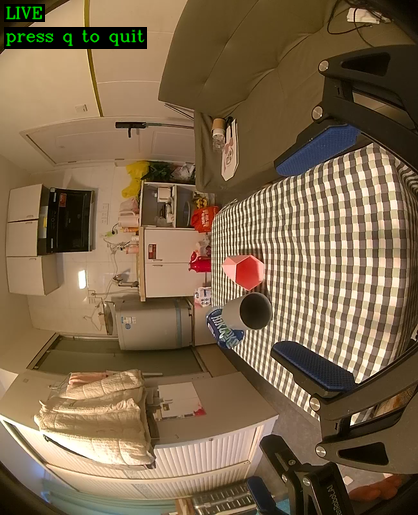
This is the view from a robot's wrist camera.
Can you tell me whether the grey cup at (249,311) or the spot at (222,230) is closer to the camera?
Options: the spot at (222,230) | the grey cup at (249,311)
the grey cup at (249,311)
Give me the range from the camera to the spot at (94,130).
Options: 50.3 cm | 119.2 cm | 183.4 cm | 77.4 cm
119.2 cm
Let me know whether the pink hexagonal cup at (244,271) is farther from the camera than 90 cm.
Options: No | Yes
No
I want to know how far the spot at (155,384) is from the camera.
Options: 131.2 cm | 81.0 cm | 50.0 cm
131.2 cm
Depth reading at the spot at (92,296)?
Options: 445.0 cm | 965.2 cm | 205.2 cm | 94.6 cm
205.2 cm
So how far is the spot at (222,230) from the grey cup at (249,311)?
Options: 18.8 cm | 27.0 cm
27.0 cm
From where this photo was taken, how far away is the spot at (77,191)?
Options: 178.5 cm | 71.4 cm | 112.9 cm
178.5 cm
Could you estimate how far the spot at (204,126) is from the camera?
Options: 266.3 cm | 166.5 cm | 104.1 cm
104.1 cm
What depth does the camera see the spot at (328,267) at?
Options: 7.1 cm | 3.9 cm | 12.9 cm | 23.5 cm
23.5 cm
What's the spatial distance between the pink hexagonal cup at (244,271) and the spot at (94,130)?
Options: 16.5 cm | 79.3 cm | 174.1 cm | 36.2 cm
174.1 cm
